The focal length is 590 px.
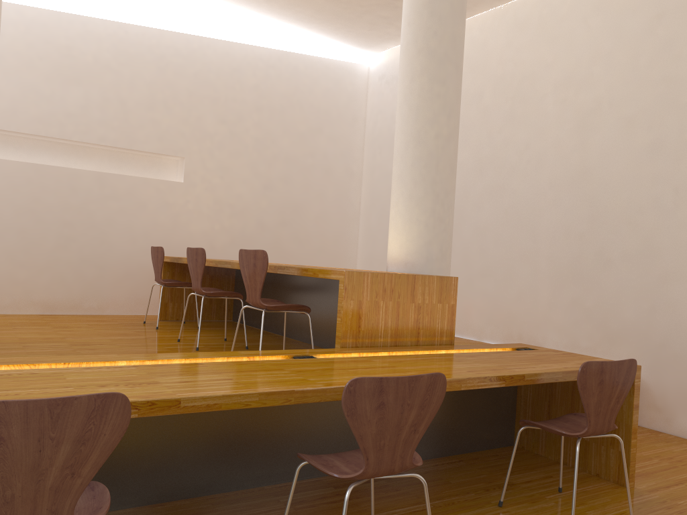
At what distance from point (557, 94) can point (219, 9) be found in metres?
3.56

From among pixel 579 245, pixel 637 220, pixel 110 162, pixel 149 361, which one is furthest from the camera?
pixel 110 162

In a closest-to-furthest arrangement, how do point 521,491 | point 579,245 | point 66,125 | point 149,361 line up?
point 149,361, point 521,491, point 579,245, point 66,125

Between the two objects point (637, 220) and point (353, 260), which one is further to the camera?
point (353, 260)

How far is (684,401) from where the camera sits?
3983 mm

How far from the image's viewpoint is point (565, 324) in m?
4.79

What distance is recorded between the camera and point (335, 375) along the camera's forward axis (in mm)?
2193

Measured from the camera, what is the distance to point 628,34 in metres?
4.48

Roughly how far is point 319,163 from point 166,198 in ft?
6.14

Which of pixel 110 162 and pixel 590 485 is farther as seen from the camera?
pixel 110 162

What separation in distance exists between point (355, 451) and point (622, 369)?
3.90ft

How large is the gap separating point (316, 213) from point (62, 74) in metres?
3.00

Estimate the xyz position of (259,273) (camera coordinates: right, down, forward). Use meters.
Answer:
(-0.46, 0.09, 3.26)

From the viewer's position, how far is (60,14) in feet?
18.1

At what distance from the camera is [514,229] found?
17.4 ft

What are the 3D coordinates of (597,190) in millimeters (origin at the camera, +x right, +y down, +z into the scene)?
(1974, -524, 4624)

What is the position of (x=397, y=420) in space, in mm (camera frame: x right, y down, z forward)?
(161, 486, 1778)

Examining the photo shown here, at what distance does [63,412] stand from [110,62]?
5.28 meters

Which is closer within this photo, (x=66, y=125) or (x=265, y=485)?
(x=265, y=485)

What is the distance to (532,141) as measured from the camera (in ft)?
17.0

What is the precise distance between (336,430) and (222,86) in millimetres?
4587

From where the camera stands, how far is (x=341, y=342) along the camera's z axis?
9.62ft

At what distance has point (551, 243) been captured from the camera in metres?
4.96
